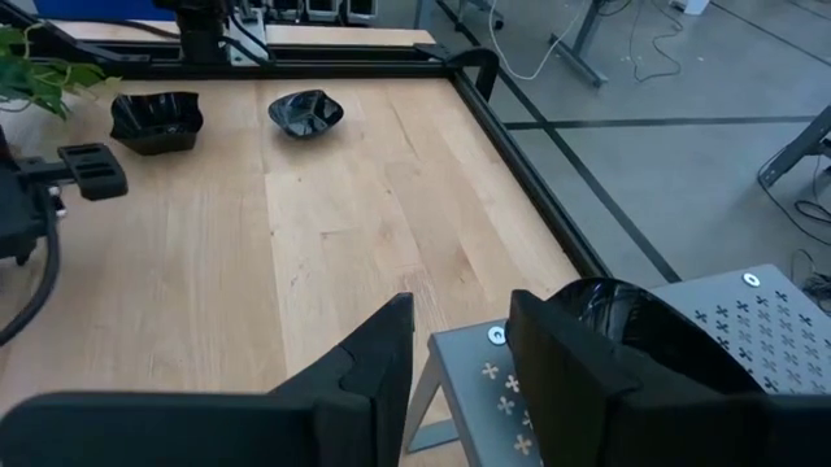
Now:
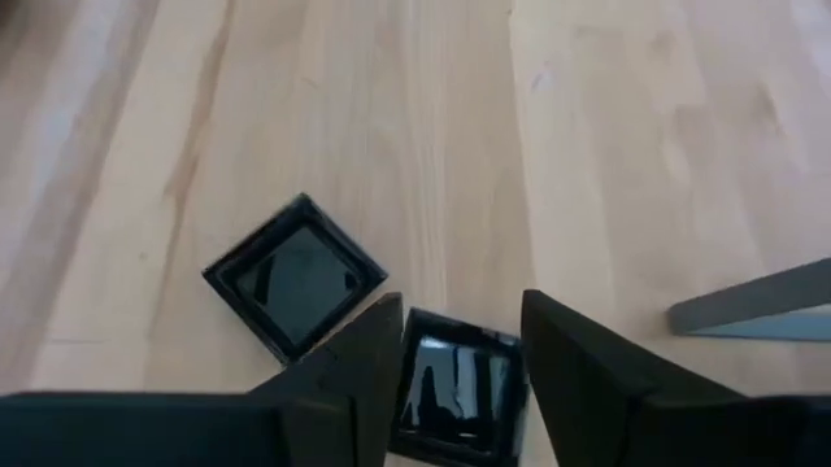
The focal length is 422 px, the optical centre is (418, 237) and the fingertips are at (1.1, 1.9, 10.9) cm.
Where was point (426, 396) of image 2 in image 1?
out of view
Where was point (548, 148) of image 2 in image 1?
[303, 332]
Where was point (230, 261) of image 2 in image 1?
out of view
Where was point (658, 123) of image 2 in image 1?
[387, 290]
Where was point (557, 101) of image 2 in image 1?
[310, 293]
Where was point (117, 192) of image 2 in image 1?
out of view
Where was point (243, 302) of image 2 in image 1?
out of view
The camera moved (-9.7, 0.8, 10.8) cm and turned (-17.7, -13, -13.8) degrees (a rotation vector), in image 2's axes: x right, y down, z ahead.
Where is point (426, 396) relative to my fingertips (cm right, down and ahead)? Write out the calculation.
Match in image 1: out of view, so can't triangulate
Depth by eye ≈ 19.3 cm
Right of the camera = (x − centre x) × depth / focal length = (426 − 418) × 19.3 / 422 = 0.4 cm
Down from the camera = (y − centre y) × depth / focal length = (396 − 237) × 19.3 / 422 = 7.3 cm
From the fingertips = (right, down, depth) − fingertips = (0.4, 7.3, 19.3) − (1.1, 1.9, 10.9) = (-0.7, 5.4, 8.4) cm
If I closed now, would that point be between the fingertips? no
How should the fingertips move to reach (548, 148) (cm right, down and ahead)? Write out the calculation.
Match in image 1: (303, 332)
Lens distortion: small
With the camera's turn undone = (303, 332) rotated by (17.7, 13, 13.8) degrees = (399, 182)
Shift in x = 399 − 548 = -149 px
Pixels from centre = 399 − 418 = -19 px
Depth = (focal length × move right − pixels from centre × move ahead) / shift = (422 × (-9.7) − (-19) × 10.8) / (-149) = (-4093.4 − (-205.2)) / (-149) = -3888.2 / (-149) = 26.1 cm
Right of the camera = (x − centre x) × depth / focal length = (548 − 418) × 26.1 / 422 = 8.0 cm
Down from the camera = (y − centre y) × depth / focal length = (148 − 237) × 26.1 / 422 = -5.5 cm
From the fingertips = (right, down, depth) − fingertips = (8.0, -5.5, 26.1) − (1.1, 1.9, 10.9) = (6.9, -7.4, 15.2) cm
If I closed now, would that point be between the fingertips? no
